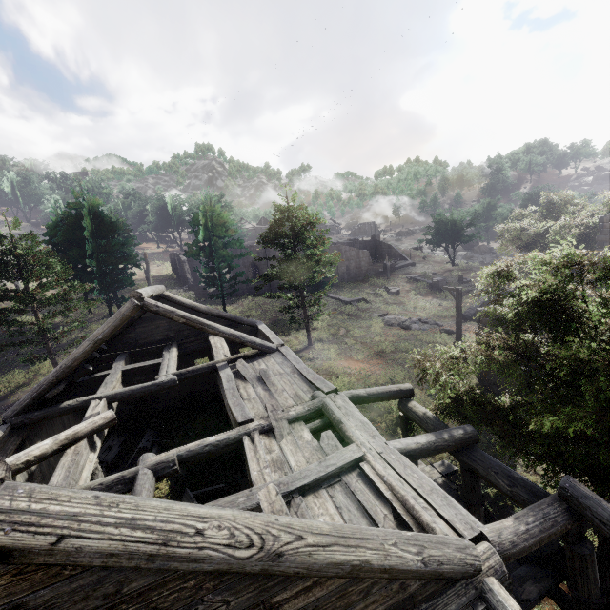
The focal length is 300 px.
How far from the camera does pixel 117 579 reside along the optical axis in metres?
2.21

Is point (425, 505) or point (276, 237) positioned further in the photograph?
point (276, 237)

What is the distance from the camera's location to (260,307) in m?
33.4

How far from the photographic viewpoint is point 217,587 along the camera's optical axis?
2535 millimetres

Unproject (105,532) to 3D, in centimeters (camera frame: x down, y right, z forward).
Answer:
(158, -138, 211)

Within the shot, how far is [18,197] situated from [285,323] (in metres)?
79.4

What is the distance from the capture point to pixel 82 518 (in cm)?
208

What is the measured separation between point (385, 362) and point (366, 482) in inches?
600

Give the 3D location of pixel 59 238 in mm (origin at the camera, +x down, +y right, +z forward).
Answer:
(-5467, -20255, 25172)

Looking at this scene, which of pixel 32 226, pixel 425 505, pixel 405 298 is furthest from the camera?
pixel 32 226

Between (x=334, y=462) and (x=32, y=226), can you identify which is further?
(x=32, y=226)

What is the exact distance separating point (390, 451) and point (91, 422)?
7.64 m

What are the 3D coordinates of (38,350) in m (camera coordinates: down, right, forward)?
(3.46, -20.33, 23.28)

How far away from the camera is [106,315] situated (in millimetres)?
30906

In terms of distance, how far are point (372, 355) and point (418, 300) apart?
19.5 m

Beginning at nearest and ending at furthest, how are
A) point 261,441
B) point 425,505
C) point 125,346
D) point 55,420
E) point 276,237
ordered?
point 425,505, point 261,441, point 55,420, point 125,346, point 276,237

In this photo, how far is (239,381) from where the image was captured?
10.2 metres

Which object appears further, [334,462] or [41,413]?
[41,413]

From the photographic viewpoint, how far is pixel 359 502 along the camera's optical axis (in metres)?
5.32

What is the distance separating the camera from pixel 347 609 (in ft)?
10.4

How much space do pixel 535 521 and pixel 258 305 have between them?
3089cm

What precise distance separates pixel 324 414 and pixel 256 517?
205 inches

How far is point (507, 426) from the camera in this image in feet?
25.1
